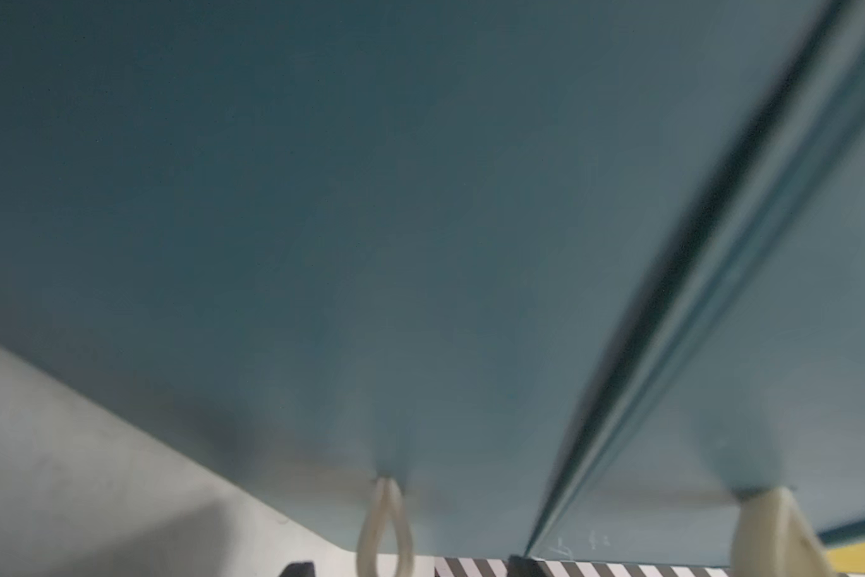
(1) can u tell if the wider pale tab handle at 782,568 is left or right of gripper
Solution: Right
